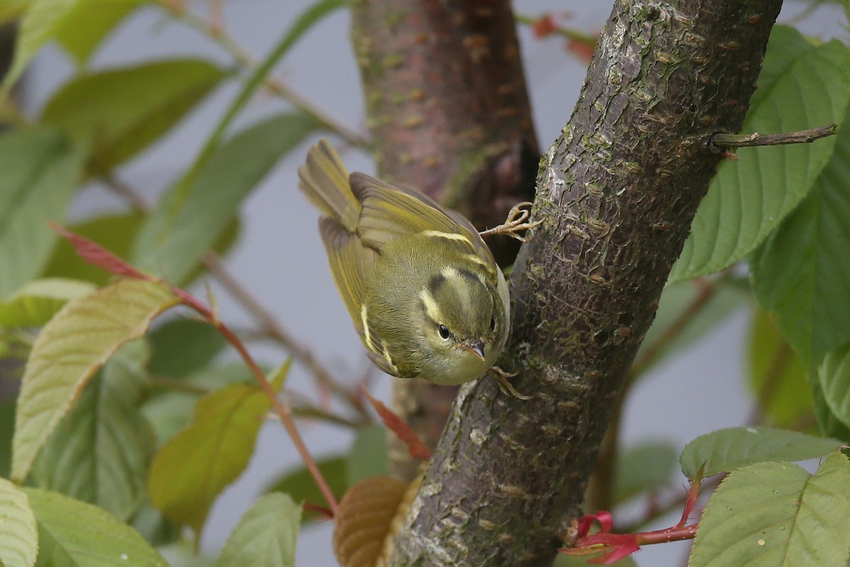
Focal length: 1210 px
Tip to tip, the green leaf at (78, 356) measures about 6.1 cm.
